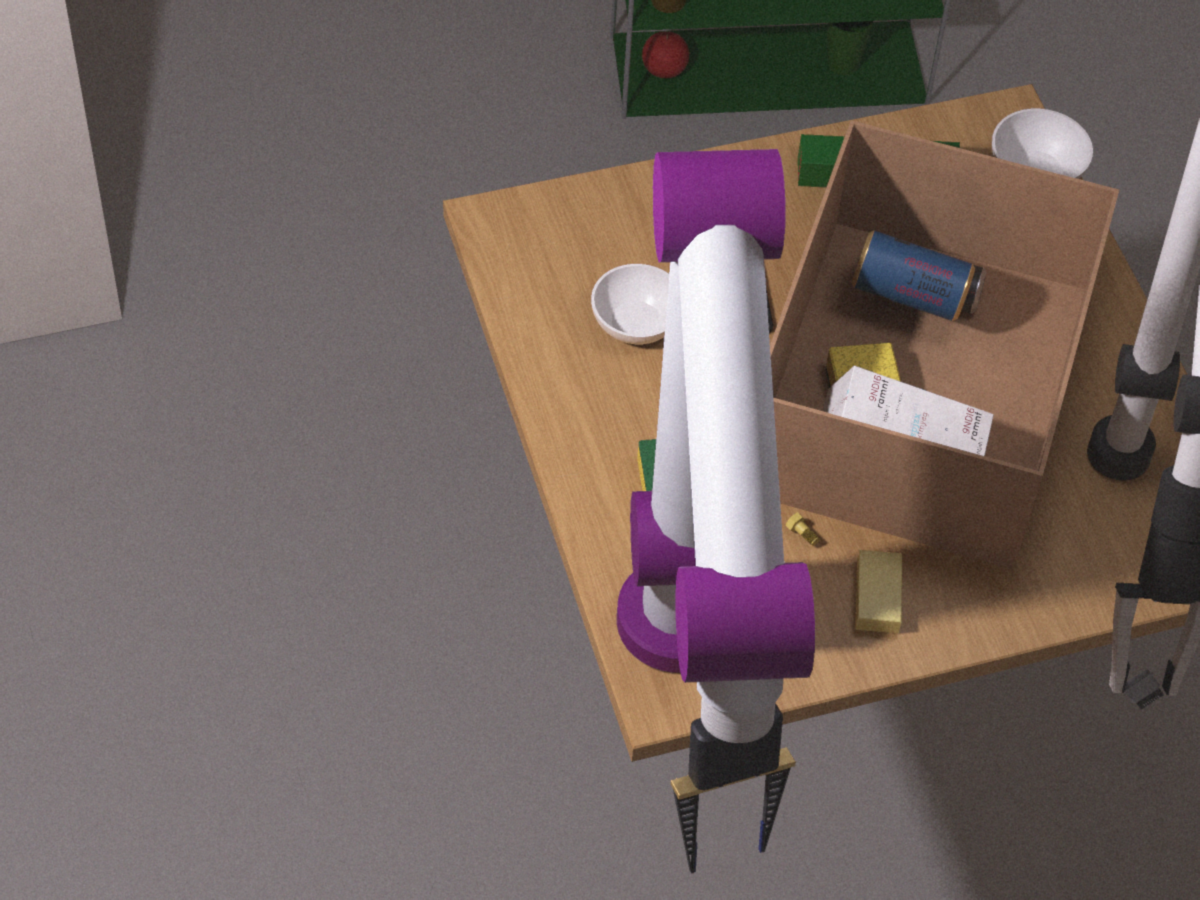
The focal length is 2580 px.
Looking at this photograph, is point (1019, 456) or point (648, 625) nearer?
point (648, 625)

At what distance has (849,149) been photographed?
2.860m

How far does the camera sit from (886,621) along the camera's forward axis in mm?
2628

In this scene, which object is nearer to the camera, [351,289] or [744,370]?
[744,370]

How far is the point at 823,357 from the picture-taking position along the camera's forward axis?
2.848m

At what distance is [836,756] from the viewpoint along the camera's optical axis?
11.946 feet

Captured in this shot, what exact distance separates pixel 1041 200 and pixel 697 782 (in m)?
0.954

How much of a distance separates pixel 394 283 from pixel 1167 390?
173.6 cm

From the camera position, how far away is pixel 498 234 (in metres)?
2.937

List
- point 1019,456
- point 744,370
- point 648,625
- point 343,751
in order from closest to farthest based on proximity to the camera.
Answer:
1. point 744,370
2. point 648,625
3. point 1019,456
4. point 343,751

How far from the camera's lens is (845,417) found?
2.643m

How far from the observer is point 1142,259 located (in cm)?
420.1

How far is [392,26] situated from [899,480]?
6.782 ft

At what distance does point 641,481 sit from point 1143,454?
53.5 centimetres

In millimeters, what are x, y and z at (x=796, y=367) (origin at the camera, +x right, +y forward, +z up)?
(216, 2838, 91)

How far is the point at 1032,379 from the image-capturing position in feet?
9.322

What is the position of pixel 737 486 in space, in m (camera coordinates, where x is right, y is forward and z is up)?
(0.110, 2.066, -0.029)
